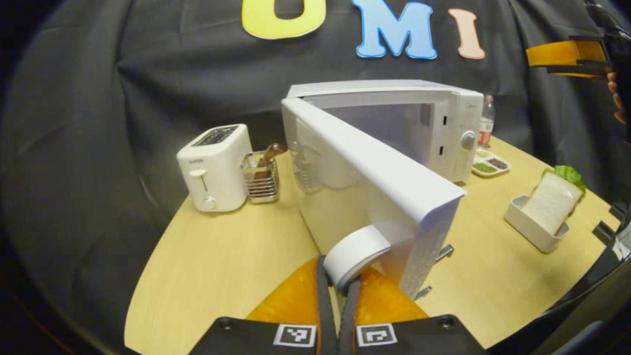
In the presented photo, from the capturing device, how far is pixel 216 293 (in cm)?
30.4

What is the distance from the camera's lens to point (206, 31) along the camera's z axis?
22.09 inches

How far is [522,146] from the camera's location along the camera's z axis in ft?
2.84

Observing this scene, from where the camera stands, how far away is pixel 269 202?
1.803 feet

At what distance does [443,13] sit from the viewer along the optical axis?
61.8 centimetres

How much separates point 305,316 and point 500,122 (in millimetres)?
1261

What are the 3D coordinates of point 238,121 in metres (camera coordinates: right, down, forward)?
(-0.272, -0.218, 0.742)

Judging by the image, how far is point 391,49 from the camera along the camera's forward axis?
2.294 feet

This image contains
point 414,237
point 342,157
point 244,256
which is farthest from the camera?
point 244,256

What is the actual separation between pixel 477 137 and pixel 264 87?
2.187 feet

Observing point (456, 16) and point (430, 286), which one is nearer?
point (430, 286)

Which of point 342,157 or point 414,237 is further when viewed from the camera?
point 342,157

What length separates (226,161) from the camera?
46.0cm

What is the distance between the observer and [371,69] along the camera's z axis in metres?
0.73

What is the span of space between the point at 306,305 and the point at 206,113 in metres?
0.79

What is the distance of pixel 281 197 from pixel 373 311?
49.3 cm

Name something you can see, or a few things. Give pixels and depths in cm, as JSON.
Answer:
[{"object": "pale wooden table", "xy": [212, 265], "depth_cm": 36.3}]

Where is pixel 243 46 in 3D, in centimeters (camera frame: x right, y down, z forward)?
(-25.3, -48.5, 61.6)
